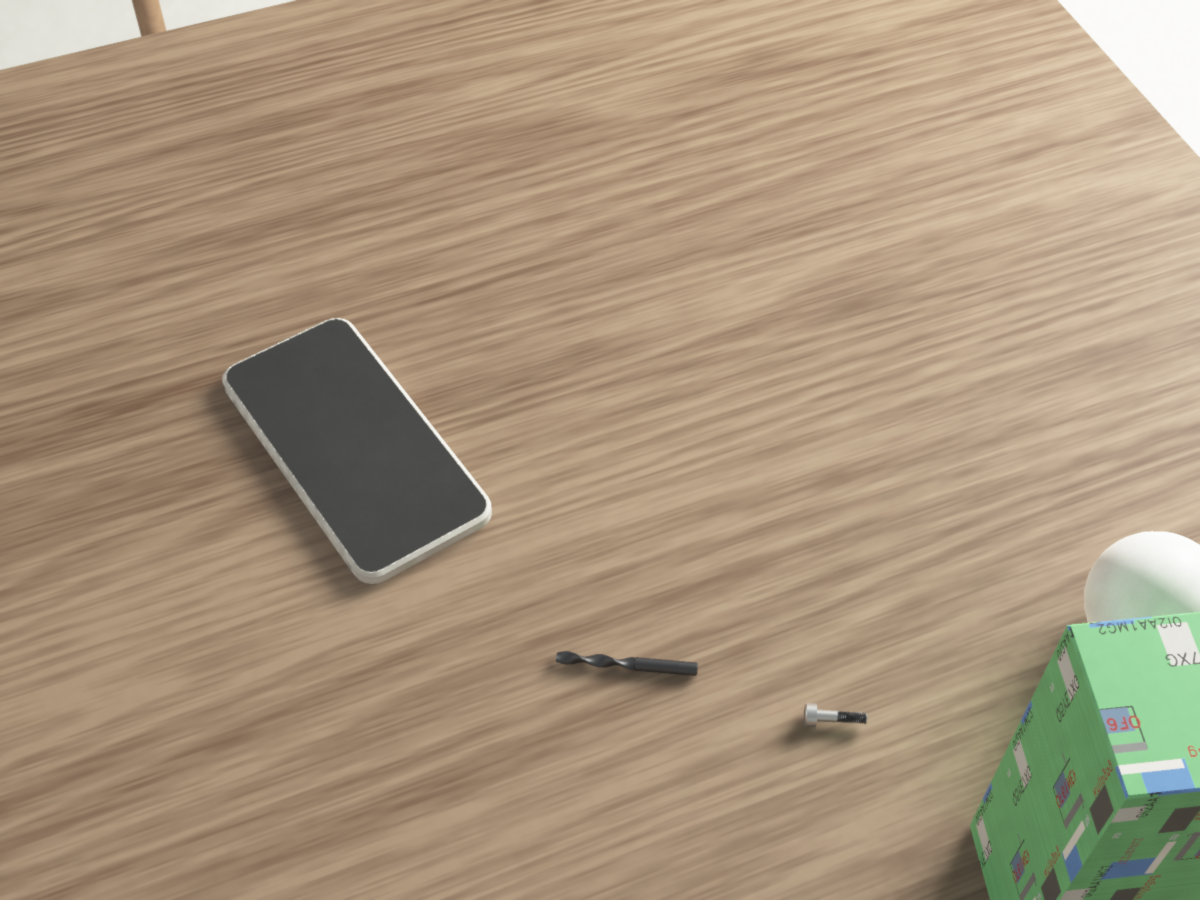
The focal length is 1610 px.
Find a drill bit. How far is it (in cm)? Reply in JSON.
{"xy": [631, 663], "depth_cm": 67.5}
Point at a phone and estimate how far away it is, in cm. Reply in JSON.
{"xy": [356, 450], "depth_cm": 73.4}
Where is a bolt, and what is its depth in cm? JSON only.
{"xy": [830, 716], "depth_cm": 65.9}
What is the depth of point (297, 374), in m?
0.760
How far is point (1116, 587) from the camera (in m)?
0.652
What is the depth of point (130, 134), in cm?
86.9
